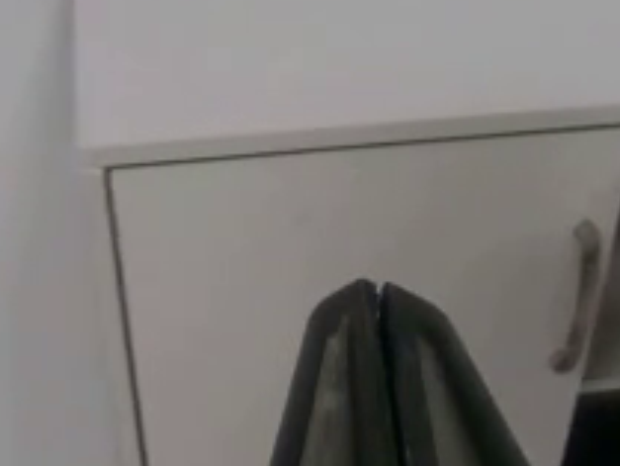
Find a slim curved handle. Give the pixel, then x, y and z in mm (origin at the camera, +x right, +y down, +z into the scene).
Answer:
(574, 301), at (146, 39, 544)

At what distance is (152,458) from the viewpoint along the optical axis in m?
0.543

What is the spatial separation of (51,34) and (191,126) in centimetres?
26.8

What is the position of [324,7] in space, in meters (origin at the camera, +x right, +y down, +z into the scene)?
(0.007, -0.129, 0.588)

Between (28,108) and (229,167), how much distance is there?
0.967ft

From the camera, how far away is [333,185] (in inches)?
18.75

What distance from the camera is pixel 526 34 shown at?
1.828 ft

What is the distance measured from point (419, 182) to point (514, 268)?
80 mm

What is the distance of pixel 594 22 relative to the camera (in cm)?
57.3

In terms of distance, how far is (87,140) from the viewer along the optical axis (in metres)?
0.439

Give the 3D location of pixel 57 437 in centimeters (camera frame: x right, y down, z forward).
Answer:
(-22.6, 18.3, 85.0)

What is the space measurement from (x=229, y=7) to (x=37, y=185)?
0.229 metres

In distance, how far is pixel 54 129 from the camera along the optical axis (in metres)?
0.709

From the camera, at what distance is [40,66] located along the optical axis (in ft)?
2.251

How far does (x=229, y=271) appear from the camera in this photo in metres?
0.488
